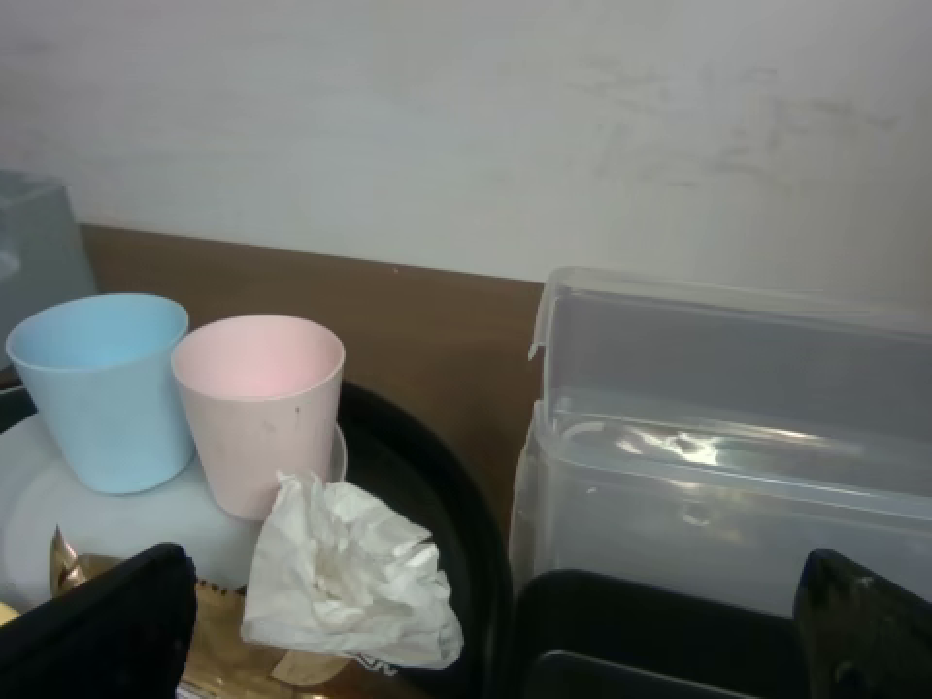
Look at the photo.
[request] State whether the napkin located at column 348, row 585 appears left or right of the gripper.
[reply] Going by the photo, left.
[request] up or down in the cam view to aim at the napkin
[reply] Go down.
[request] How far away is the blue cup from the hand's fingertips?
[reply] About 12.4 inches straight-line.
